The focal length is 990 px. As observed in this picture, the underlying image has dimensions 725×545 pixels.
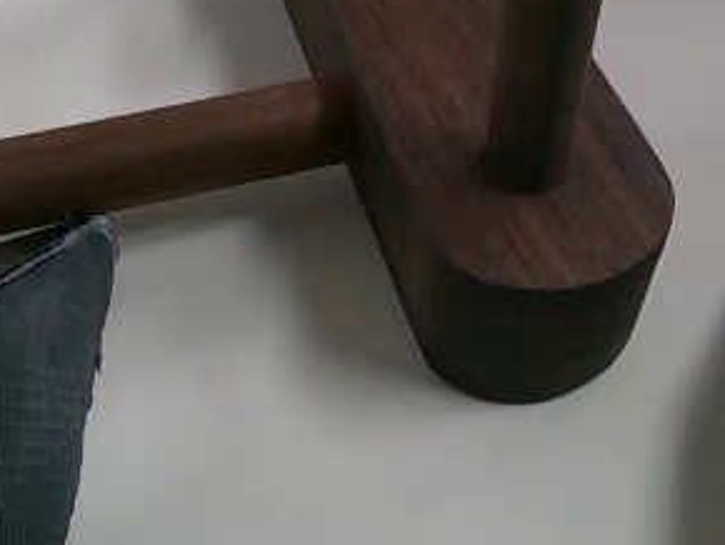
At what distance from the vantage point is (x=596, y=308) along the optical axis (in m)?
0.09

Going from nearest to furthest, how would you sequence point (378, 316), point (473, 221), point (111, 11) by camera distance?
1. point (473, 221)
2. point (378, 316)
3. point (111, 11)

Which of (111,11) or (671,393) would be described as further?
(111,11)

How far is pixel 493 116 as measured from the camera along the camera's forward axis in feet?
0.29

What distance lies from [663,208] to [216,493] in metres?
0.05

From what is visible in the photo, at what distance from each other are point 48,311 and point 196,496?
1.01 inches

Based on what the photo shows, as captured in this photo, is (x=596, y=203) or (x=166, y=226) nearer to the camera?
(x=596, y=203)

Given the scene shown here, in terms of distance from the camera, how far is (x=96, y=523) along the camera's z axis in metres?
0.10

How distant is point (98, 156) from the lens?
0.10 m

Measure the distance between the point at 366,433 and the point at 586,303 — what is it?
2.7cm

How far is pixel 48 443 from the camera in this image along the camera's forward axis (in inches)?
3.31

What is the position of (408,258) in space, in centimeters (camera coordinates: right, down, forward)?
(0.5, -0.2, 10.0)

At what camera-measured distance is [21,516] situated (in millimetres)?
78

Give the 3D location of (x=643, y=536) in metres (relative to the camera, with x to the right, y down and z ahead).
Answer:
(0.027, 0.025, 0.097)

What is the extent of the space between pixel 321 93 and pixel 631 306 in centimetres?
3.9

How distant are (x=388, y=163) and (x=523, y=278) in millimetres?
19

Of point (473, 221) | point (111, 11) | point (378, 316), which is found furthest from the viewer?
point (111, 11)

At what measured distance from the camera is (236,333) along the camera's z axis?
0.361 feet

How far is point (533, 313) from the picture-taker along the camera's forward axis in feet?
0.30

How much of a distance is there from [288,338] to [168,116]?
0.03 meters

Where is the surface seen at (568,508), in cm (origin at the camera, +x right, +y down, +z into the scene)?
(2.0, 2.3, 9.9)

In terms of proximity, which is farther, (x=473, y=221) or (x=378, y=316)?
(x=378, y=316)

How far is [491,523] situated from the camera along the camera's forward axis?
98 millimetres
